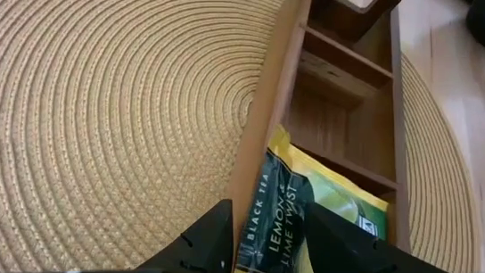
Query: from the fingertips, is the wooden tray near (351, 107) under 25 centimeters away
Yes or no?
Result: Yes
